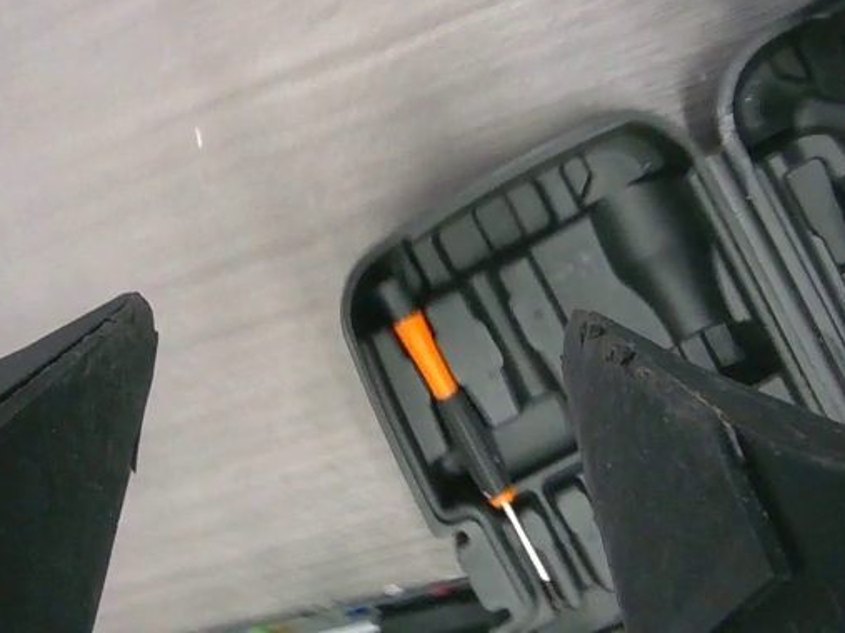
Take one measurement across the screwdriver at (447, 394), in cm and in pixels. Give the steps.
Real span ≈ 12.9 cm
Opposite edges: (385, 282), (552, 584)
Span in pixels = √((552 − 385)² + (584 − 282)²) = 345 px
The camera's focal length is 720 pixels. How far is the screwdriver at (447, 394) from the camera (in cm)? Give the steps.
Distance = focal length × real span ÷ span in pixels = 720 × 12.9 ÷ 345 = 26.9 cm
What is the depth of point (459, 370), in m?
0.264
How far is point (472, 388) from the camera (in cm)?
26.4
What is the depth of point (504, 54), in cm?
28.6
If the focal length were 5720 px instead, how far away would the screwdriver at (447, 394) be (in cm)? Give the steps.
Distance = focal length × real span ÷ span in pixels = 5720 × 12.9 ÷ 345 = 213.9 cm
